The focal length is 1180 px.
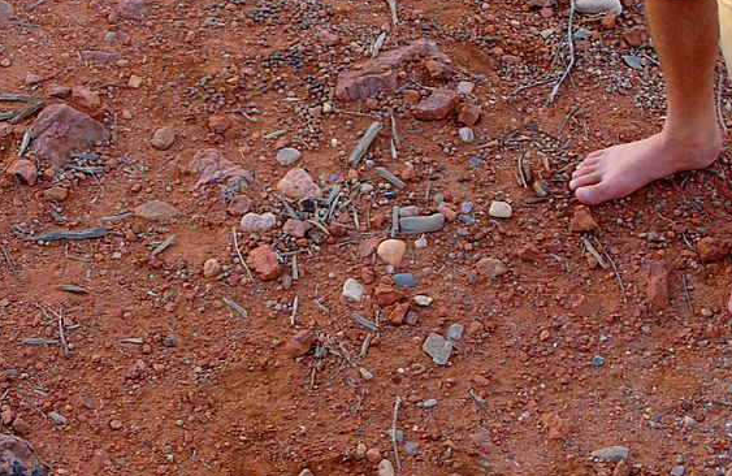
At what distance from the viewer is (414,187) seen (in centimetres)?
260

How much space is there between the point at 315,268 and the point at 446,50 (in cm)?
77

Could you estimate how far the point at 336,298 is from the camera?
238 centimetres

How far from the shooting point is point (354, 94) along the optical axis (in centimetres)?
277

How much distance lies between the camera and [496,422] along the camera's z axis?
7.17 ft

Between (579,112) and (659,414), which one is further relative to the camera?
(579,112)

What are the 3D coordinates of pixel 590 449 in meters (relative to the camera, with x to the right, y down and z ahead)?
(0.41, 0.38, 2.14)

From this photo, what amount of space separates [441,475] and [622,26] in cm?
145

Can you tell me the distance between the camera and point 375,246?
247cm

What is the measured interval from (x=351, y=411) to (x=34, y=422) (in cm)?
59

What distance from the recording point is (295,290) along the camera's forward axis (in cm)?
240

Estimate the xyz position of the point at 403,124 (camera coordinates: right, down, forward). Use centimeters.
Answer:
(9, -26, 273)

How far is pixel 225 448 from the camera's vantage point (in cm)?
214

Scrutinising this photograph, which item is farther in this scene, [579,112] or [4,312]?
[579,112]

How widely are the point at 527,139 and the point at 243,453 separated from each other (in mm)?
1039

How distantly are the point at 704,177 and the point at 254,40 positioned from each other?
1.12 m

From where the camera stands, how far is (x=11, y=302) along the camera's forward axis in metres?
2.37

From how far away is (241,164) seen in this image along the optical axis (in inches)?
104

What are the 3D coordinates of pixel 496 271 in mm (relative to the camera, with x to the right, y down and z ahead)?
(267, 68, 2429)

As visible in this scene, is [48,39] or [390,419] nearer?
[390,419]

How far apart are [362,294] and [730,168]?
0.91 m
